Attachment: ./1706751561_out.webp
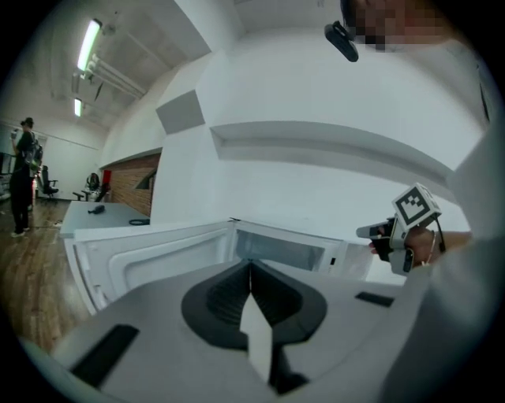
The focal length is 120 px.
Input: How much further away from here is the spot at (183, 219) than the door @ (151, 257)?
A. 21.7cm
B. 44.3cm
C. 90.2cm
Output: B.
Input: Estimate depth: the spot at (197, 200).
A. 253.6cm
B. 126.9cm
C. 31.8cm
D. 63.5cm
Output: D.
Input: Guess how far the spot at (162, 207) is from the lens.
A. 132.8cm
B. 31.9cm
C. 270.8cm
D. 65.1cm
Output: D.
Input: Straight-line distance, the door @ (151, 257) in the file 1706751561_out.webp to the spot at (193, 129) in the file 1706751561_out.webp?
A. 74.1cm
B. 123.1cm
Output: A.
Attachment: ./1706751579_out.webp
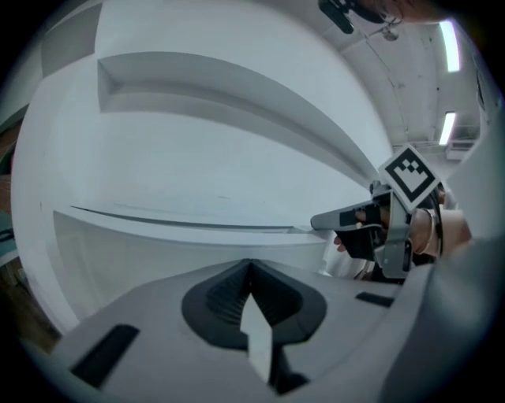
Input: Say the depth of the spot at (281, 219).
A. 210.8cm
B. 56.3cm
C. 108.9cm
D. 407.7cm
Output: B.
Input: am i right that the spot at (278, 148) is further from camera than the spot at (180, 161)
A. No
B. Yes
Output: B.
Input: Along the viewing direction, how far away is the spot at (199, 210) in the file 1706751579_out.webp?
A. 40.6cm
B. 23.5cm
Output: A.
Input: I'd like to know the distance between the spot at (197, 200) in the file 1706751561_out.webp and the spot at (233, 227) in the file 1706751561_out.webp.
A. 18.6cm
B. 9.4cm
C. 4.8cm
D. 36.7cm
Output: D.
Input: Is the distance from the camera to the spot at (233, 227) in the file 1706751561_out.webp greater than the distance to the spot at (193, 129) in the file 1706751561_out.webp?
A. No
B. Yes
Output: A.
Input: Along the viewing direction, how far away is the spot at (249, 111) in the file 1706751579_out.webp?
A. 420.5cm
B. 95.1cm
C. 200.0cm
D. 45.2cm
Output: D.
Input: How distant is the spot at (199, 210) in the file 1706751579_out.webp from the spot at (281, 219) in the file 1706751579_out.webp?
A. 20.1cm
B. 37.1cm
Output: B.
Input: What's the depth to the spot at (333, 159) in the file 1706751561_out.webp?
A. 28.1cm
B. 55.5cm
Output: B.
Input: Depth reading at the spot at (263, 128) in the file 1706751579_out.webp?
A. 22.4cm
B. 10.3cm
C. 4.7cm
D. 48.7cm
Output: D.
